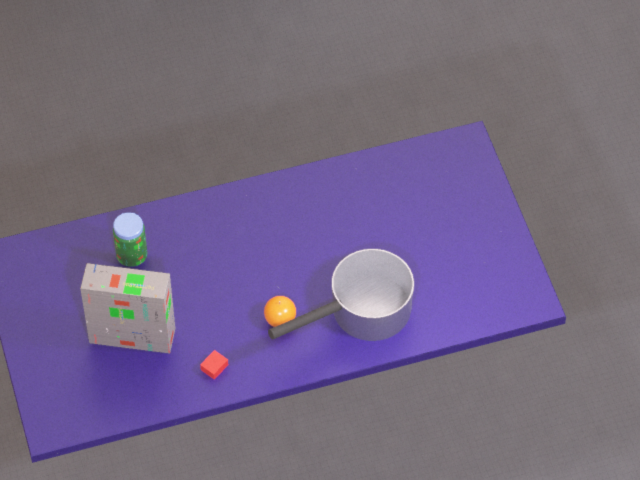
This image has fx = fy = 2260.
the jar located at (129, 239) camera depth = 4.73 m
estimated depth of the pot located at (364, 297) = 4.77 m
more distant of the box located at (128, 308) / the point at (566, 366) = the point at (566, 366)
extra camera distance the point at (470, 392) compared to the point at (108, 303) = 1.10 m
